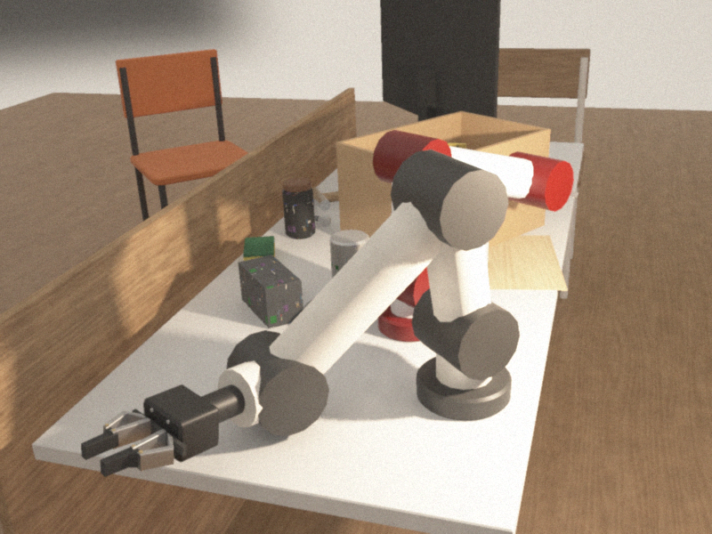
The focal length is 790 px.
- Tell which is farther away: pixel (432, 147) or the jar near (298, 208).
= jar near (298, 208)
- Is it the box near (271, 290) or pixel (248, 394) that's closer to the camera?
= pixel (248, 394)
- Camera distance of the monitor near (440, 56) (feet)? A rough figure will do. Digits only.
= 7
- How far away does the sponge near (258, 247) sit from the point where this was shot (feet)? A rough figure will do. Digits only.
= 5
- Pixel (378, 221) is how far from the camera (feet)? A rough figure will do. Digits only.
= 5
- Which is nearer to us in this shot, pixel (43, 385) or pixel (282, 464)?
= pixel (282, 464)
